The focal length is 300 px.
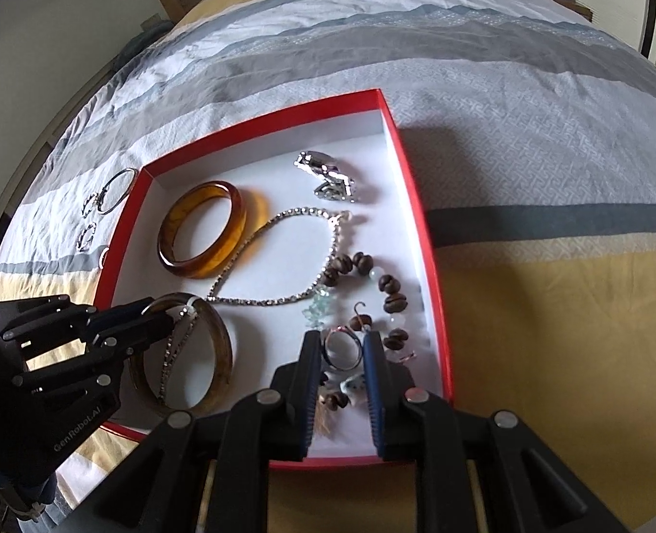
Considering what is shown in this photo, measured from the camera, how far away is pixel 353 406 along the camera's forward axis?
0.396 ft

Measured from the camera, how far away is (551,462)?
0.043 meters

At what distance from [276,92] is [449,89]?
0.172 meters

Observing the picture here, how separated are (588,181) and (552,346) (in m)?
0.116

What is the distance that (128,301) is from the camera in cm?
17.9

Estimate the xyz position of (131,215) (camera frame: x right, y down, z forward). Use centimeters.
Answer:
(-15.7, -4.0, 19.4)

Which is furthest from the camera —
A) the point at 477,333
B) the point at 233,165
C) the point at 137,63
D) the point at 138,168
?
the point at 137,63

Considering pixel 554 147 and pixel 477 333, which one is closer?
pixel 477 333

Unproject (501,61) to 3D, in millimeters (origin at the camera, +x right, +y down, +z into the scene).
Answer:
(171, -207, 204)

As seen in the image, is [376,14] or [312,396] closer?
[312,396]

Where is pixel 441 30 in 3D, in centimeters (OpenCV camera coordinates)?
(14.0, -30.0, 26.4)

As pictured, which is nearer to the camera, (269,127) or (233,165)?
(269,127)

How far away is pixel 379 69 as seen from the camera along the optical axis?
0.231m

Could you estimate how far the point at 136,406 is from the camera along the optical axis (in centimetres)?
14.8

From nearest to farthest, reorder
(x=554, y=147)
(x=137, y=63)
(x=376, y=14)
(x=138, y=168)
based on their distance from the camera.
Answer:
(x=554, y=147) → (x=138, y=168) → (x=376, y=14) → (x=137, y=63)

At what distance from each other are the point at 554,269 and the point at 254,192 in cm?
19.5

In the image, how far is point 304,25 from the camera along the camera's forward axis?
1.282 feet

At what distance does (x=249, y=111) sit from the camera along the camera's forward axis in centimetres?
25.8

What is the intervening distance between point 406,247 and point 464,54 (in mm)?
237

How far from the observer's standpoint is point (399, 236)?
0.511 feet

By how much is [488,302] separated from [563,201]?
85mm

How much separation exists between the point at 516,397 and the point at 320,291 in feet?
0.363

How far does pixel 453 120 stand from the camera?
0.589 ft
